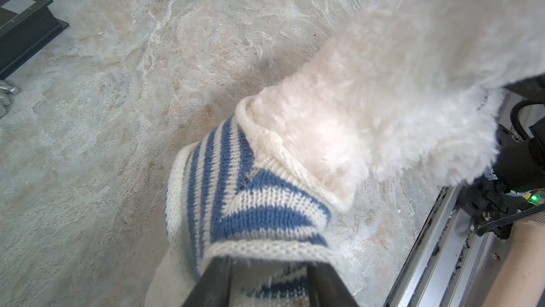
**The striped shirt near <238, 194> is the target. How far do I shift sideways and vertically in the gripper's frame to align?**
Left by 12 mm, then up by 23 mm.

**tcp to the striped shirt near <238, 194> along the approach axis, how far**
Around 11 mm.

